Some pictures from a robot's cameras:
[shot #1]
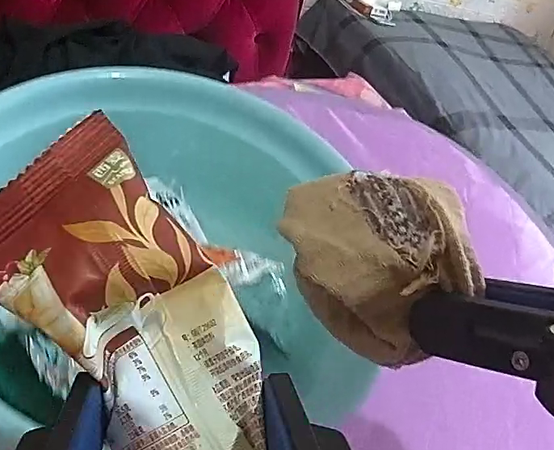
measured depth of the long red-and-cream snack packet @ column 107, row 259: 11cm
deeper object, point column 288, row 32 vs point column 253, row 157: Point column 288, row 32
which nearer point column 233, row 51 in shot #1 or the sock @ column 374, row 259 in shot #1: The sock @ column 374, row 259 in shot #1
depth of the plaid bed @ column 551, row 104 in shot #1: 144cm
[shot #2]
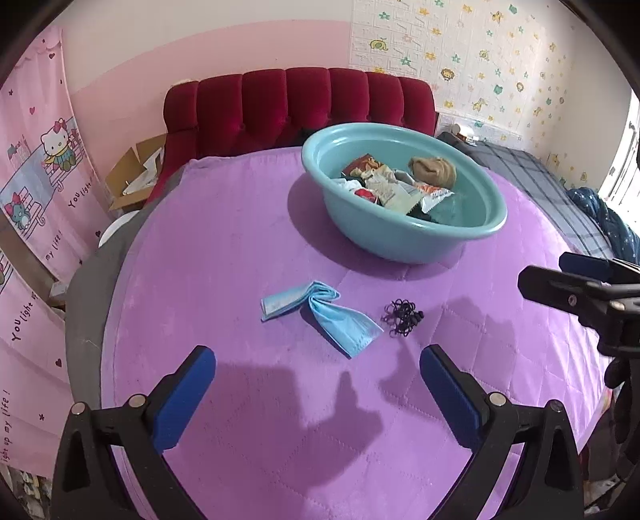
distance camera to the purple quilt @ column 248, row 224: 31cm
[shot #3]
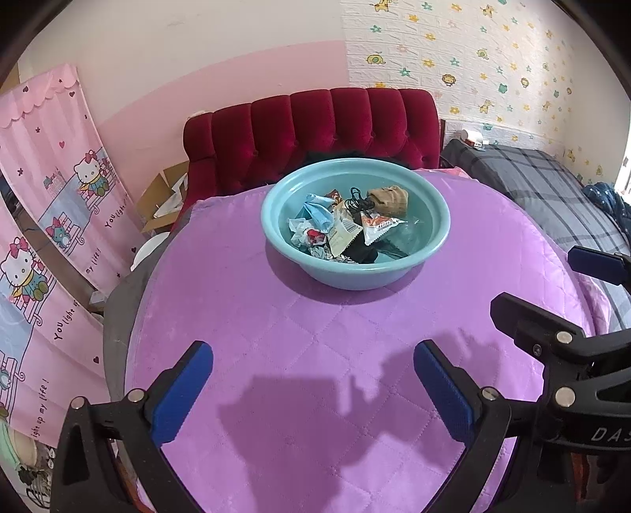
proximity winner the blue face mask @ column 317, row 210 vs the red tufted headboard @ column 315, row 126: The blue face mask
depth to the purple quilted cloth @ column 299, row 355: 29cm
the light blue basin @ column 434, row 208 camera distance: 32cm
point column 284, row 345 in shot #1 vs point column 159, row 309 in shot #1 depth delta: 19cm
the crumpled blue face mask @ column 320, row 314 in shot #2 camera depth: 21cm
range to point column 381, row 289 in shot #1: 14cm
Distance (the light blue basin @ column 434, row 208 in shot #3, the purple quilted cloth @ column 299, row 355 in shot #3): 28cm
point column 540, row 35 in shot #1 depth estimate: 194cm
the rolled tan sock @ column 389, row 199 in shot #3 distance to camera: 34cm
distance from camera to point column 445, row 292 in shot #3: 32cm
